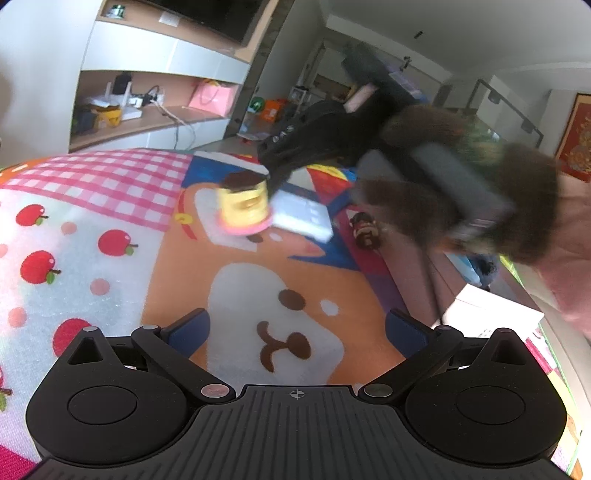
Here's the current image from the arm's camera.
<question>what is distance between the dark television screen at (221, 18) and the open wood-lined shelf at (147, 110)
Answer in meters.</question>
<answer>about 0.78 m</answer>
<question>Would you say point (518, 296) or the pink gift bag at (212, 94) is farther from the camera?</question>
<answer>the pink gift bag at (212, 94)</answer>
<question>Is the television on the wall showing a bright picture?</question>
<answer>No, its screen is dark.</answer>
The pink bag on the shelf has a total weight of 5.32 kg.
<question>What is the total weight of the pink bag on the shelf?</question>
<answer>5.32 kg</answer>
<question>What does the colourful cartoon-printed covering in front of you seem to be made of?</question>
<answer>Soft printed fabric</answer>
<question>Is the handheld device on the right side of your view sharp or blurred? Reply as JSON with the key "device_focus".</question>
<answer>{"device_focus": "blurred"}</answer>
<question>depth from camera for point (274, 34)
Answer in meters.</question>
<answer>about 2.06 m</answer>
